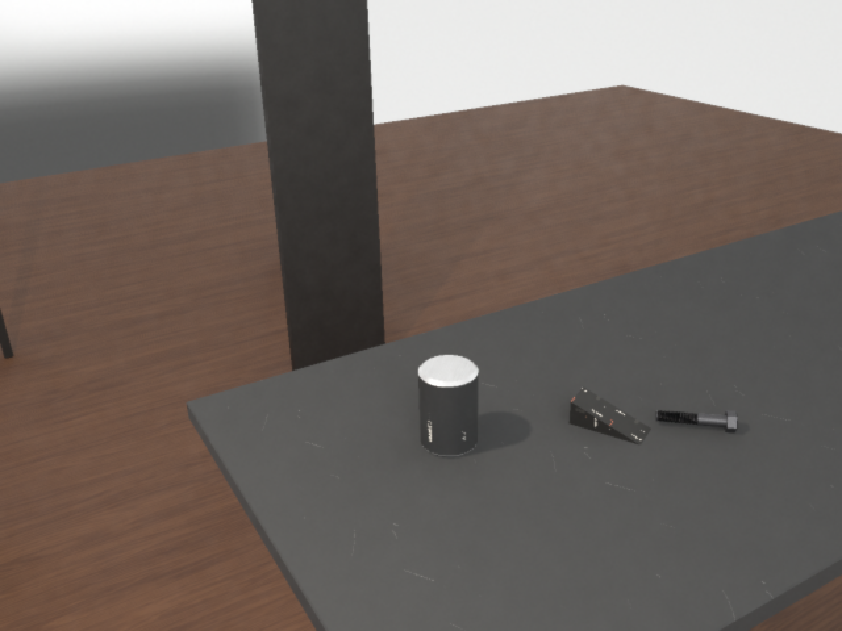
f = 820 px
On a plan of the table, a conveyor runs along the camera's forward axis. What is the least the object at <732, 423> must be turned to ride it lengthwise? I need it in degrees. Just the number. 78
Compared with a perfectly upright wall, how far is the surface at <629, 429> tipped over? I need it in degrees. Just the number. 71
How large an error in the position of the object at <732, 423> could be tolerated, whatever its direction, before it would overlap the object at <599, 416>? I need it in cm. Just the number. 1.2
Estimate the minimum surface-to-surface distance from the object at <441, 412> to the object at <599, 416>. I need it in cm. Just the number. 12.7
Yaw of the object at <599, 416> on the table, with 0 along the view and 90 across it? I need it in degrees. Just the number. 57
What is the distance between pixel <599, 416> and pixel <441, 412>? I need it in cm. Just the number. 21.9
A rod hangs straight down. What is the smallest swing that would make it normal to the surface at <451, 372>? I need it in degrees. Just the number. 0
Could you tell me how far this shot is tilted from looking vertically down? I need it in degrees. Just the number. 64
